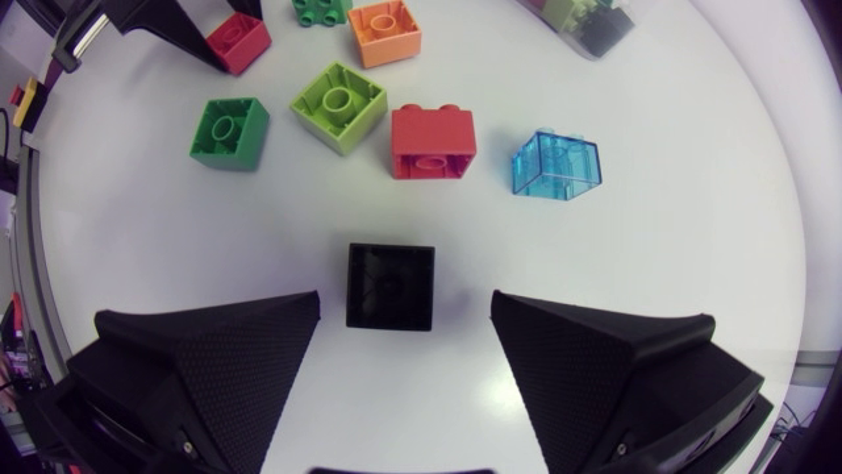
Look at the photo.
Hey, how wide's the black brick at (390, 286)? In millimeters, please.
31mm

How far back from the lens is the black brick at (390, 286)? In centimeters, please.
11.0cm

